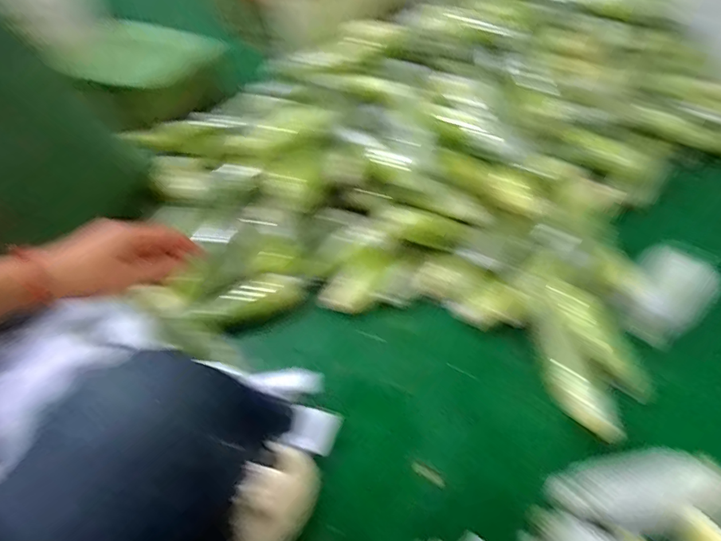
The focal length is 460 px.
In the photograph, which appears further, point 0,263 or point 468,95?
point 468,95

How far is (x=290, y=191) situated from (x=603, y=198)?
0.644 meters

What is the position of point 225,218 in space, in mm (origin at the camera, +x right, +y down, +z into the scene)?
(-275, -107, 935)

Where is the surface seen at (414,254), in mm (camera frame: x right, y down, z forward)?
(110, -33, 935)

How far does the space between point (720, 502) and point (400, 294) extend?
0.572 m

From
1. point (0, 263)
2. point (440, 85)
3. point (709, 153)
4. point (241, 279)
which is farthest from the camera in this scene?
point (709, 153)

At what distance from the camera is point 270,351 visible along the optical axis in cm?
87.8

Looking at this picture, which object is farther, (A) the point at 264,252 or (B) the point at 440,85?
(B) the point at 440,85

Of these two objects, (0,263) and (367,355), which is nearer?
(0,263)

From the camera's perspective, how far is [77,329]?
72.2 cm

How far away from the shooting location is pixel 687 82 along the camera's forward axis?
108.8cm

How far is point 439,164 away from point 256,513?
2.158 feet

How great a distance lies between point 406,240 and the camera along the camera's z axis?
36.87 inches

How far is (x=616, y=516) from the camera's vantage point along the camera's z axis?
0.621 metres

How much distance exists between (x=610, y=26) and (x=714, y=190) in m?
0.486

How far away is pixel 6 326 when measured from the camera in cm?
65.5

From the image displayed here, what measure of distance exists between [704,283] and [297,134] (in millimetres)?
839

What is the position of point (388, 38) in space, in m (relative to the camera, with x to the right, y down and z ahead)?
(0.063, -0.524, 1.036)

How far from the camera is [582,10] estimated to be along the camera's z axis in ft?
3.651

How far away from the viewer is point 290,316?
89.7cm

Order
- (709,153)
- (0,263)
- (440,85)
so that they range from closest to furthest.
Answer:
(0,263) → (440,85) → (709,153)

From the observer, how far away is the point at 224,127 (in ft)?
3.785

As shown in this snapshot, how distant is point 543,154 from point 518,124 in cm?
8.9
